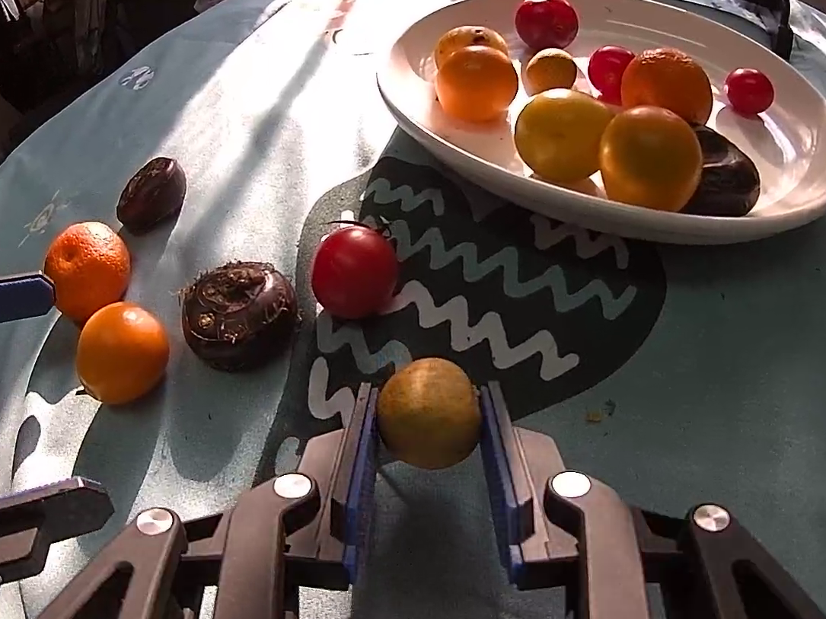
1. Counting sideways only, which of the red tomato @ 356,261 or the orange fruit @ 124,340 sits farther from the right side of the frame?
the orange fruit
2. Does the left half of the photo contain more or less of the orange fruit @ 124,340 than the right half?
more
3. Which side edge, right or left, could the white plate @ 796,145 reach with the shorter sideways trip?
right
